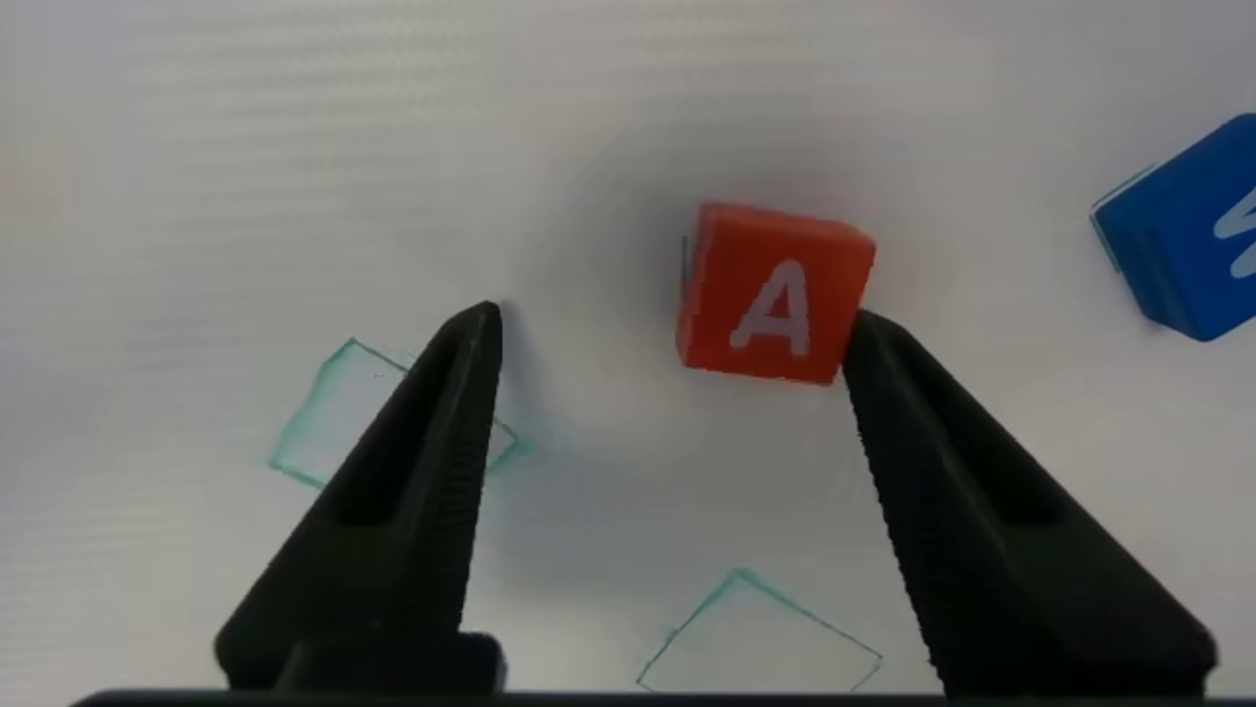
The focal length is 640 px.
**Question:** Would you say the block seen at <778, 266> is wider than 5 centimetres? (Y/N)
**Answer:** N

**Question:** The block seen at <778, 266> doesn't move, so does the green drawn square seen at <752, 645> have to travel farther from the camera or closer to the camera to get to it?
**Answer:** closer

**Question:** In the camera image, is the green drawn square up or down from the block seen at <778, 266>?
**Answer:** down

